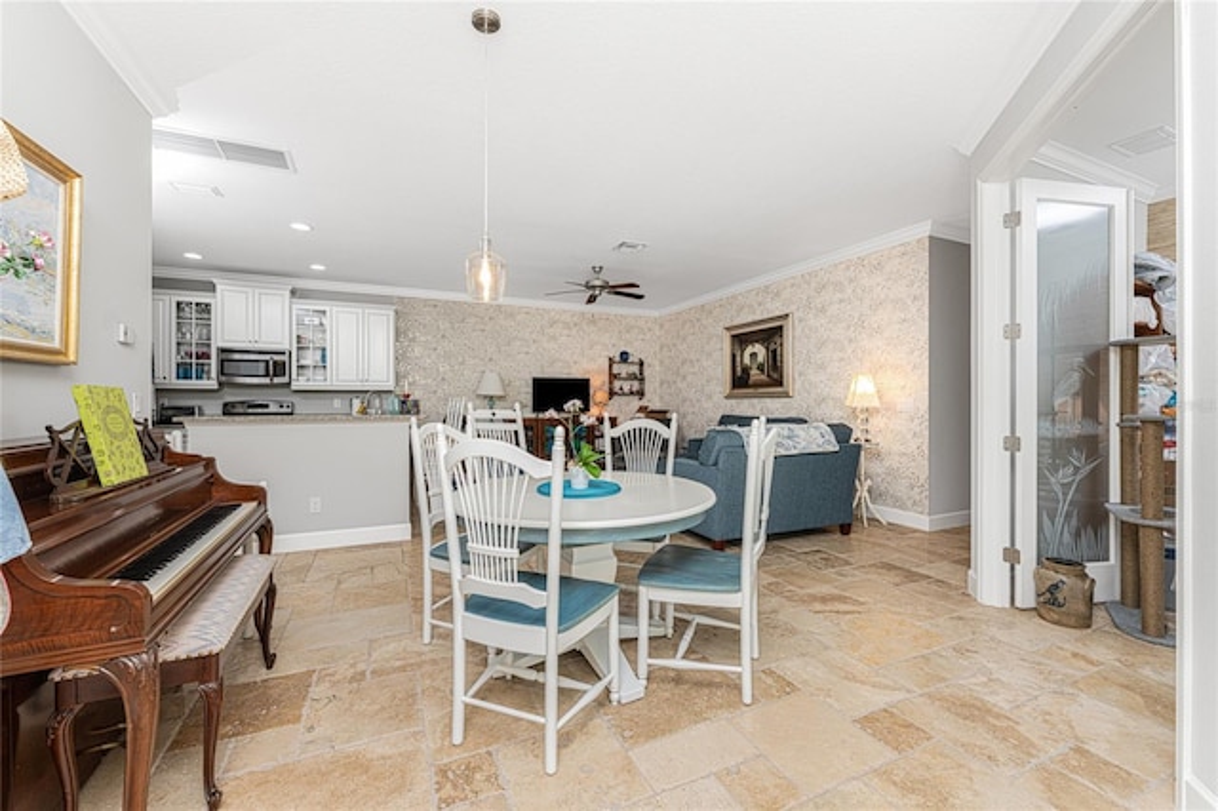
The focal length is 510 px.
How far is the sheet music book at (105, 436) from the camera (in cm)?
163.8
